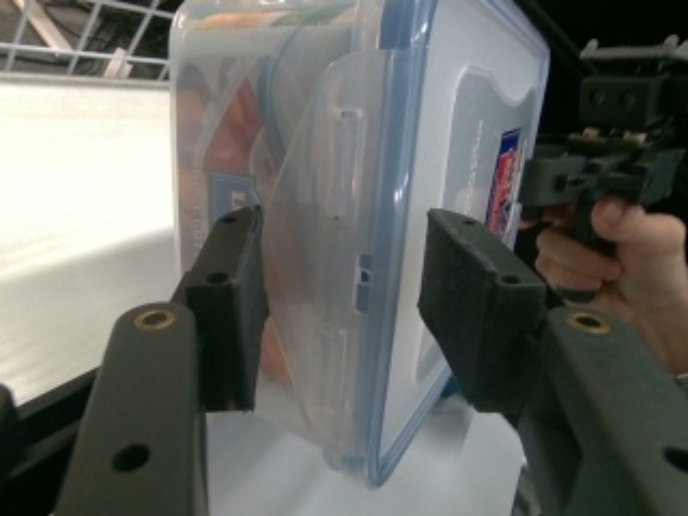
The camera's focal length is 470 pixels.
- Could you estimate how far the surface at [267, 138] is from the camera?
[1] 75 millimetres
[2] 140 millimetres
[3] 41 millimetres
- 2
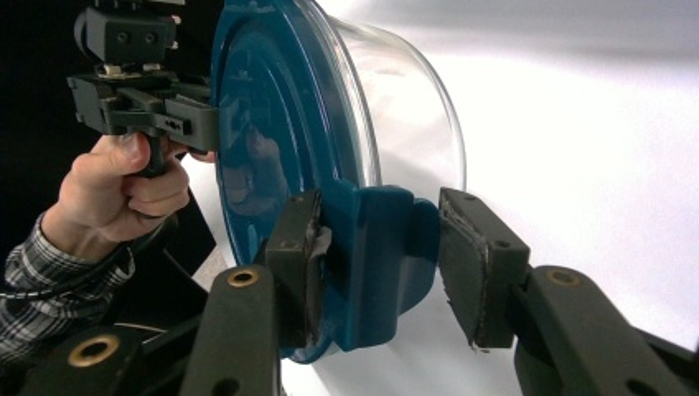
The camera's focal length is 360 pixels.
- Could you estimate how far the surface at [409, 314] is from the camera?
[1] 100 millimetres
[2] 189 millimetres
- 2
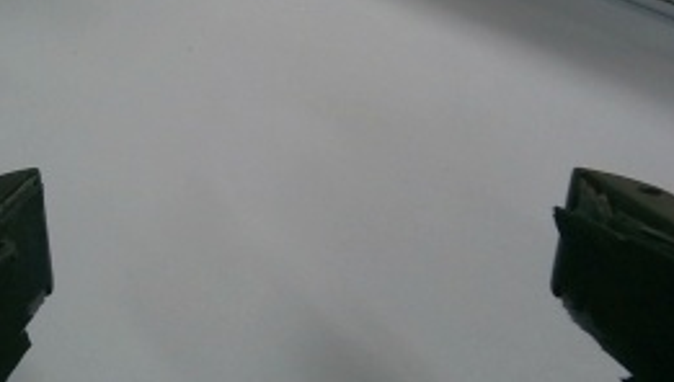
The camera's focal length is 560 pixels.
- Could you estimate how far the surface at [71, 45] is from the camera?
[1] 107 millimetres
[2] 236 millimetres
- 2
